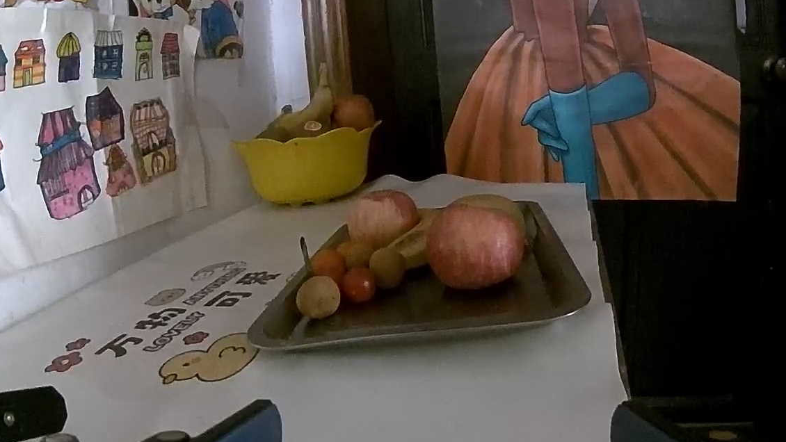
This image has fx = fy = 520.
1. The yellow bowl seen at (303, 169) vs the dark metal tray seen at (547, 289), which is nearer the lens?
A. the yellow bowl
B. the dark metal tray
B
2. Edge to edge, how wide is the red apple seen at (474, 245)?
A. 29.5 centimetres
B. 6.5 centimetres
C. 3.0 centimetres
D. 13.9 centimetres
B
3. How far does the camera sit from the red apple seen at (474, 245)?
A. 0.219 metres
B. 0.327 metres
B
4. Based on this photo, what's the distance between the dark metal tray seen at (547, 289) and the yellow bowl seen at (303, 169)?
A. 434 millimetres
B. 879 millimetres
A
